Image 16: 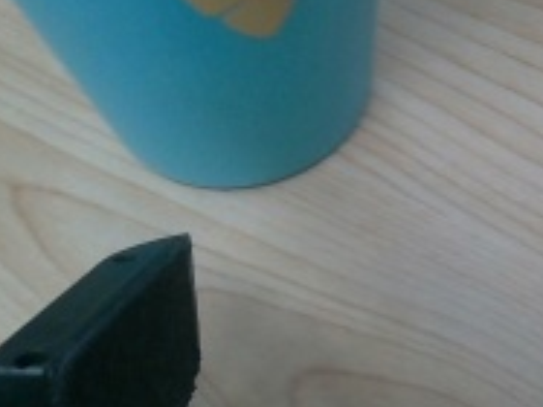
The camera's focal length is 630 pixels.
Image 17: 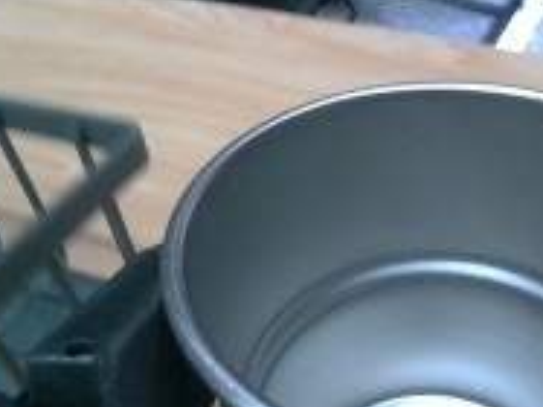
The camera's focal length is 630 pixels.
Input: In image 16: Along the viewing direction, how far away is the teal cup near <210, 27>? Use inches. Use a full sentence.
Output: The distance from the camera to the teal cup near <210, 27> is 3.8 in.
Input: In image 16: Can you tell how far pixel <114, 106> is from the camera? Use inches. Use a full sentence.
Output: Along the camera's viewing axis, pixel <114, 106> is 4.7 in out.
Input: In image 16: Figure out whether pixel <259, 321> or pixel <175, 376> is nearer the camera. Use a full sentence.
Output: Of pixel <175, 376> and pixel <259, 321>, the one in front from the camera's view is pixel <175, 376>.
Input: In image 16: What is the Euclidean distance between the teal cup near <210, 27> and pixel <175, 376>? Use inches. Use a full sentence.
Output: The estimated distance from pixel <175, 376> to the teal cup near <210, 27> is 2.0 in.
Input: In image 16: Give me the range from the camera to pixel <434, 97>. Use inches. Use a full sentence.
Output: The range from the camera to pixel <434, 97> is 5.6 in.
